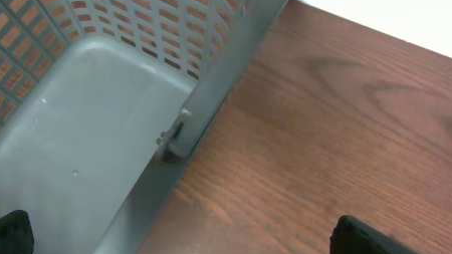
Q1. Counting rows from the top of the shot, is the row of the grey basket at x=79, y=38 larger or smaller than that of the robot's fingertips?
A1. The row number is smaller for the grey basket at x=79, y=38.

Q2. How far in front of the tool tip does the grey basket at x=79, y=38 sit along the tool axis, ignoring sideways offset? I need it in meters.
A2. 0.392 meters forward.

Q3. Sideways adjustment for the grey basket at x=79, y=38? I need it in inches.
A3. Just about 6.0 inches left.

